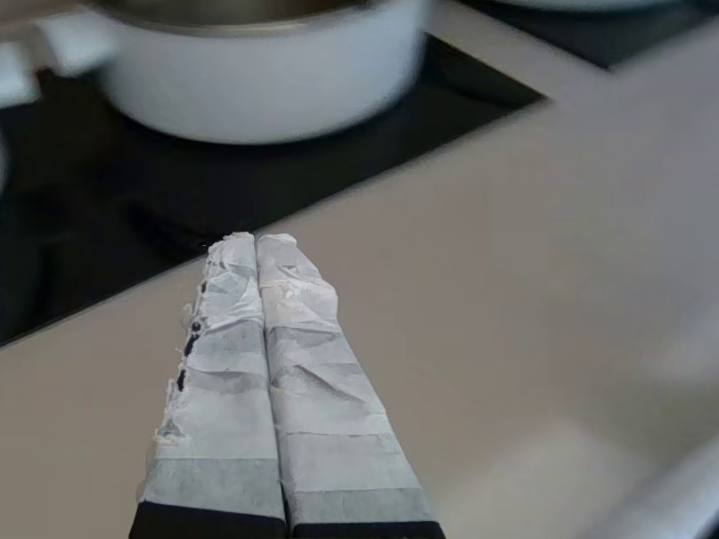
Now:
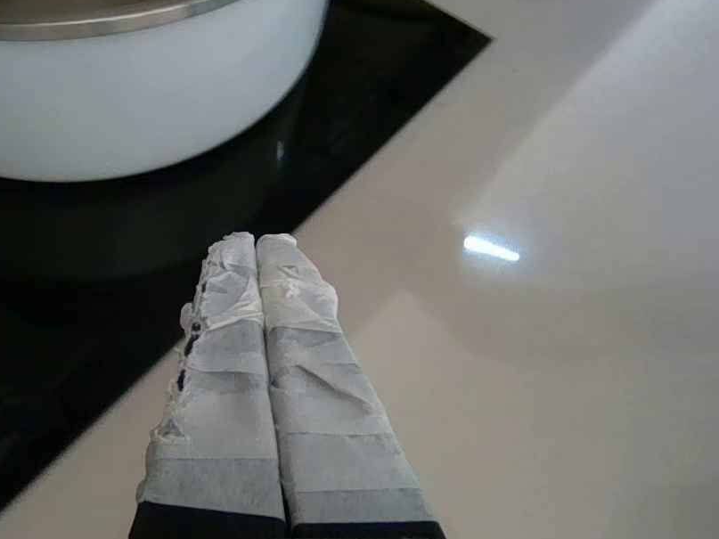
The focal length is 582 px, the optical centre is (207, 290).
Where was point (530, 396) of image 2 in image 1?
[509, 308]
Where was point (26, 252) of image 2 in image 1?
[180, 177]
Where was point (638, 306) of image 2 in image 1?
[630, 271]
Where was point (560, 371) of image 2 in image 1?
[542, 298]
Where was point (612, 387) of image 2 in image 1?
[585, 316]
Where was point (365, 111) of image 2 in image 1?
[435, 129]
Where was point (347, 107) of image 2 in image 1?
[422, 126]
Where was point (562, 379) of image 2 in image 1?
[541, 303]
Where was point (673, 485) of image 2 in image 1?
[617, 384]
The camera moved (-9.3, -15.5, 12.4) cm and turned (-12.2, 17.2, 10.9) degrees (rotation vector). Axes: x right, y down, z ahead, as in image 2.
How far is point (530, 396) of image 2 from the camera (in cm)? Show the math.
Match in image 1: (509, 308)
Lens distortion: small
Corrected for the turn = (509, 308) rotated by (12.2, -17.2, -10.9) degrees = (304, 149)
Disparity in y = 149 - 396 = -247 px
Pixels from centre = 149 - 290 = -141 px
Depth = (focal length · move down - pixels from centre · move ahead) / disparity = (582 · (-15.5) - (-141) · 12.4) / (-247) = (-9021 - (-1748.4)) / (-247) = -7272.6 / (-247) = 29.4 cm
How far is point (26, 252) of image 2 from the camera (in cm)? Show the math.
Match in image 1: (180, 177)
Lens distortion: small
Corrected for the turn = (180, 177) rotated by (12.2, -17.2, -10.9) degrees = (-49, 54)
Disparity in y = 54 - 252 = -198 px
Pixels from centre = 54 - 290 = -236 px
Depth = (focal length · move down - pixels from centre · move ahead) / disparity = (582 · (-15.5) - (-236) · 12.4) / (-198) = (-9021 - (-2926.4)) / (-198) = -6094.6 / (-198) = 30.8 cm
